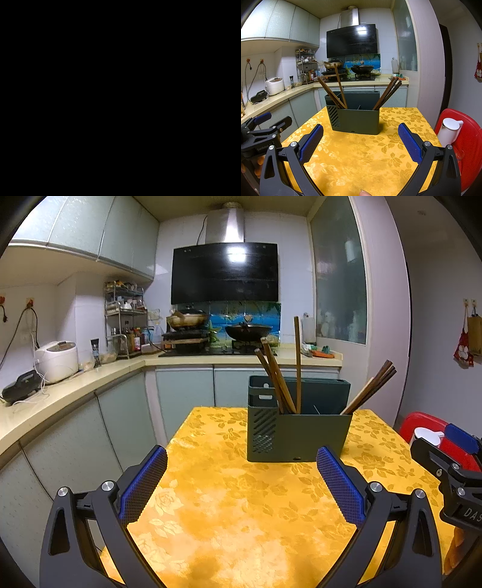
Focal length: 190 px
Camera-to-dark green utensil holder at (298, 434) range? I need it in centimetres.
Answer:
33.4
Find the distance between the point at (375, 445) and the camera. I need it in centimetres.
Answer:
37.9
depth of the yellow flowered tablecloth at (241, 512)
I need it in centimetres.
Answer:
24.7
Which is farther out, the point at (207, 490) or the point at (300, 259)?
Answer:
point at (300, 259)
